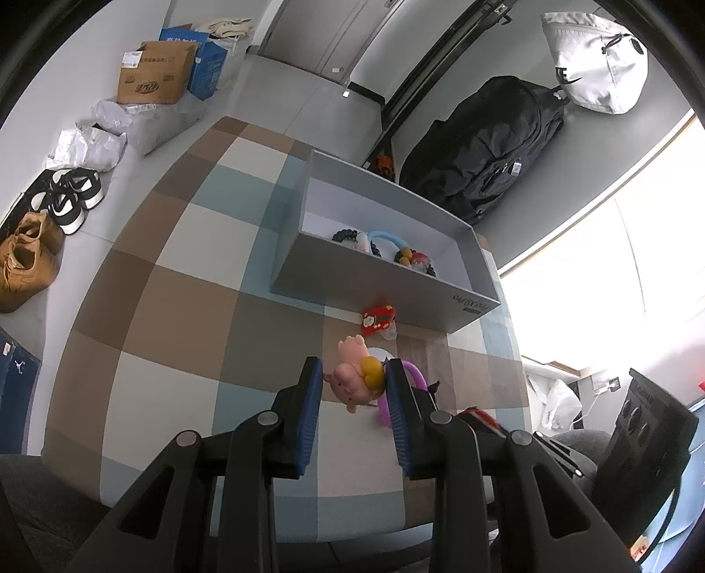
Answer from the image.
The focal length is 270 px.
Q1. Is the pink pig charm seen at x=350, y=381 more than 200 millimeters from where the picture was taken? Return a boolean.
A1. False

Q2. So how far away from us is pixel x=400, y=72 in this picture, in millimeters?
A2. Roughly 1662 millimeters from the viewpoint.

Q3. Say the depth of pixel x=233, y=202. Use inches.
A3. Pixel x=233, y=202 sits about 8.0 inches away.

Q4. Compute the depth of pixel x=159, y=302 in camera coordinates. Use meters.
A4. Maybe 0.138 meters.

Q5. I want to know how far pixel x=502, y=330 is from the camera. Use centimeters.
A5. It's roughly 31.1 centimeters from the lens.

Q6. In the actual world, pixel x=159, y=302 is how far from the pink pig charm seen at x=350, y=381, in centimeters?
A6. approx 12.6 centimeters

